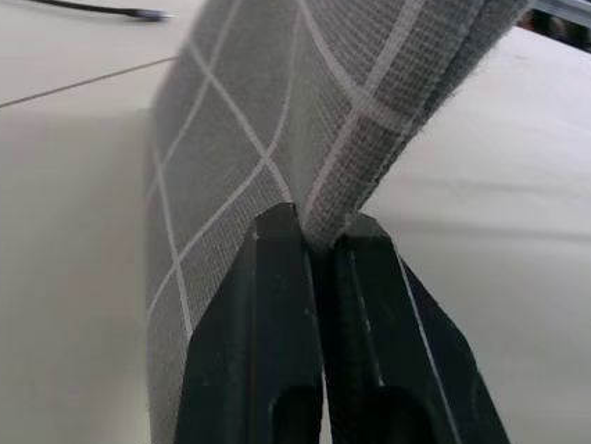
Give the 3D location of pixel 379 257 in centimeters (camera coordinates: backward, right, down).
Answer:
(-7.2, 1.1, 0.4)

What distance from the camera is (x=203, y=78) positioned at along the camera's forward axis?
0.176m

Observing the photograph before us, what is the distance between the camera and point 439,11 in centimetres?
6.5

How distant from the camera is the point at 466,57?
0.215ft

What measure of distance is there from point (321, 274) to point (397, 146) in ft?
0.065

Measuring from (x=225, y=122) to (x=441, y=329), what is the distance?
0.318ft

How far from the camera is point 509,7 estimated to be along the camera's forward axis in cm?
6.3

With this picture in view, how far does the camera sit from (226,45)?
0.164 metres

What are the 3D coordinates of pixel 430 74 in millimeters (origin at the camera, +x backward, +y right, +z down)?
(-67, 16, -18)

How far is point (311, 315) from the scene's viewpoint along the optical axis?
0.066 m

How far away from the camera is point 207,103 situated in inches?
6.57

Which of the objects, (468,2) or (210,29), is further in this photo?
(210,29)

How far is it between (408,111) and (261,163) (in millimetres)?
57

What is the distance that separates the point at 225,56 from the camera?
0.163 m

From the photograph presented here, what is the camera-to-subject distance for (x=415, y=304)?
69 millimetres

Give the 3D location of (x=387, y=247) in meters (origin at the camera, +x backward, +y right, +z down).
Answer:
(-0.073, 0.012, 0.003)

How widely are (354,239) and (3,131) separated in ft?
0.734

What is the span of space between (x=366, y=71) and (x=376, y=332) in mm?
34

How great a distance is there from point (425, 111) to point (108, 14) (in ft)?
1.193
